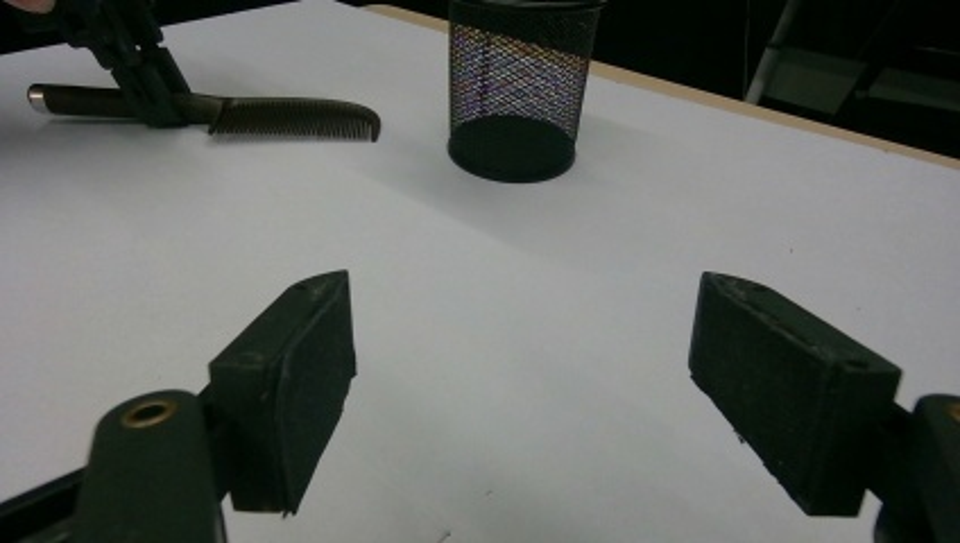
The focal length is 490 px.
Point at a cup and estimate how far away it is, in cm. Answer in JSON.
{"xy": [521, 39], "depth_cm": 24.0}
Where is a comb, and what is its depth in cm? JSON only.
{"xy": [288, 118], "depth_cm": 33.0}
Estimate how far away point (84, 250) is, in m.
0.231
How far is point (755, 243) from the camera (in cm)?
25.9
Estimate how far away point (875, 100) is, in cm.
98.1
